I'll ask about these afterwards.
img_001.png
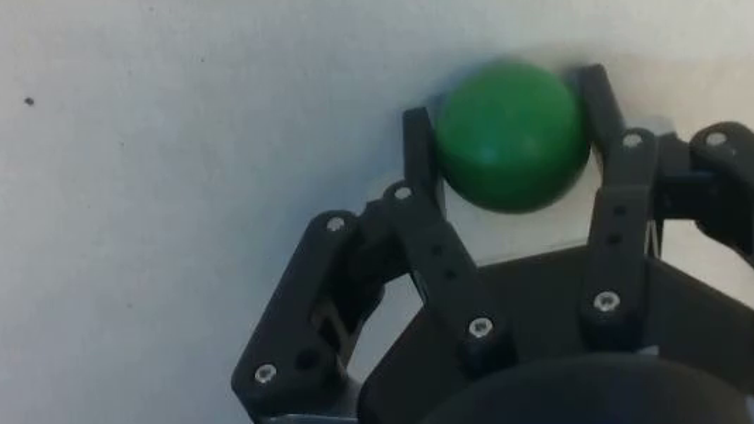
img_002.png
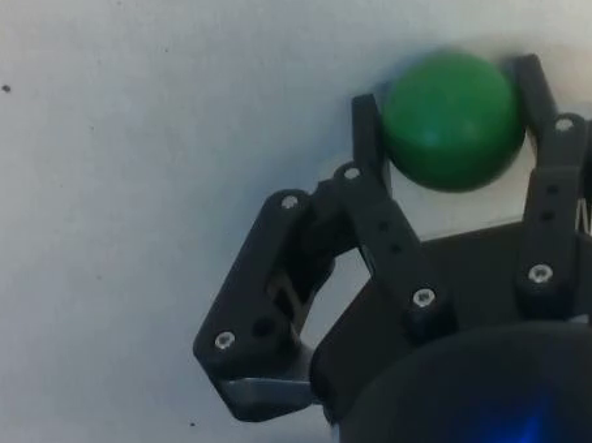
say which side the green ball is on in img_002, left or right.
Right.

